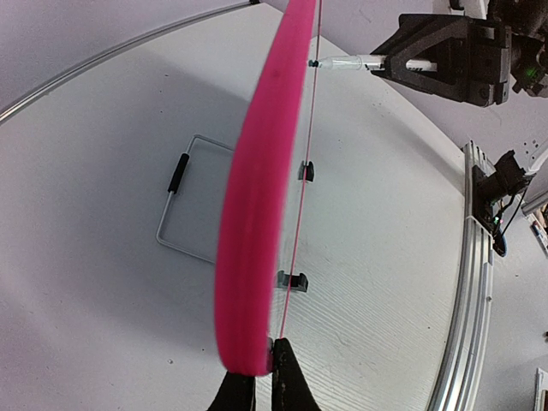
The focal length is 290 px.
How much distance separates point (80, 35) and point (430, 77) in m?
0.49

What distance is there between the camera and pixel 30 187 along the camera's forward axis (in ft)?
0.86

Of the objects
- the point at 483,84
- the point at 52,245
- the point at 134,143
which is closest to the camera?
the point at 483,84

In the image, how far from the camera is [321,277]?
34.0cm

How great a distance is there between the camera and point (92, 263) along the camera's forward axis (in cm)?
25.5

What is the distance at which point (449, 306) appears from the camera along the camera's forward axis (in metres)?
0.39

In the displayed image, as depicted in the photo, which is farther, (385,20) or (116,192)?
(385,20)

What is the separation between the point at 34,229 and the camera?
0.802 ft

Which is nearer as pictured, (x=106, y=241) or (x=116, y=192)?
(x=106, y=241)

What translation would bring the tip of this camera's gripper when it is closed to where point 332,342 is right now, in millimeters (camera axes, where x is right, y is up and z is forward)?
(76, -112, 210)

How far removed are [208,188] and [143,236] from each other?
0.321 feet

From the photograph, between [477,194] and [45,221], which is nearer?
[45,221]

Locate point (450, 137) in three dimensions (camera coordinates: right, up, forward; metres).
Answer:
(0.523, 0.178, 0.703)

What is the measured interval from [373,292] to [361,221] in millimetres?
105

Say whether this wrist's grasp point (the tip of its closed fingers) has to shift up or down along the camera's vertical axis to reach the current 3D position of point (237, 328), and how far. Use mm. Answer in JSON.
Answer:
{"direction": "up", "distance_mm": 22}

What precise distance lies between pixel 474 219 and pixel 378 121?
0.30 metres

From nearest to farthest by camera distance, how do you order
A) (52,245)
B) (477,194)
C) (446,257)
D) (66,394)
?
(66,394)
(52,245)
(446,257)
(477,194)

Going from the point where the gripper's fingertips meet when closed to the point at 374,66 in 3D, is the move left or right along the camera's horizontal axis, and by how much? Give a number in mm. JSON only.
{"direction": "right", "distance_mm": 68}

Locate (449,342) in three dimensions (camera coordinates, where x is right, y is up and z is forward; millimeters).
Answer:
(286, -221, 356)

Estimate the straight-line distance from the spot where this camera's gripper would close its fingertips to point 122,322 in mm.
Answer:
212

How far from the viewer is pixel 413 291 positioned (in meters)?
0.38

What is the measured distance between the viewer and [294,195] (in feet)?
1.27

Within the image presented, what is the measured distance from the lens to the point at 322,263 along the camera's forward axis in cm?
35.1

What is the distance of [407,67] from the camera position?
174 mm

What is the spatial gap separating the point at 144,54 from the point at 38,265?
1.220ft

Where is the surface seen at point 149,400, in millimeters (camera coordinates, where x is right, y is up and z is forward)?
(-109, -186, 212)

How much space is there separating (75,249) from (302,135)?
35.7 cm
